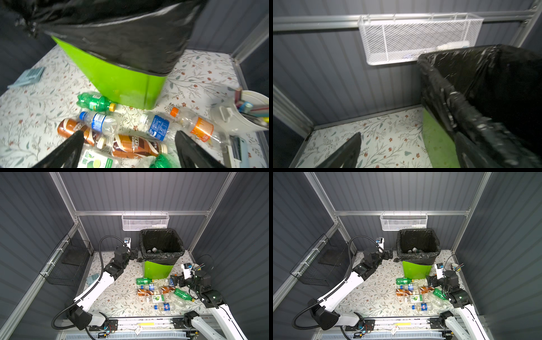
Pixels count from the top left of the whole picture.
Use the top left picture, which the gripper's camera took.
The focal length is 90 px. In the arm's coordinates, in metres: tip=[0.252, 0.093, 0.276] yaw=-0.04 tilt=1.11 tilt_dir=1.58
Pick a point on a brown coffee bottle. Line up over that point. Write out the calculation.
Brown coffee bottle: pixel (135, 145)
Spot straight below the gripper: (136, 148)
Error right in the image ≈ -0.003 m
Error up in the image ≈ 0.007 m
Image right, in the arm's axes = (cos(yaw), sin(yaw)) = (cos(-0.04), sin(-0.04)) = (0.999, -0.040)
Image up, in the arm's axes = (-sin(yaw), cos(yaw)) = (0.040, 0.999)
Move = error right * image right + error up * image up = -0.003 * (0.999, -0.040) + 0.007 * (0.040, 0.999) = (-0.003, 0.007) m
Target = tip + move = (0.252, 0.093) + (-0.003, 0.007) = (0.249, 0.100) m
Length of the move = sqrt((-0.003)^2 + 0.007^2) = 0.008 m
Lined up before the move (within 0.02 m)? 0.008 < 0.02, so yes
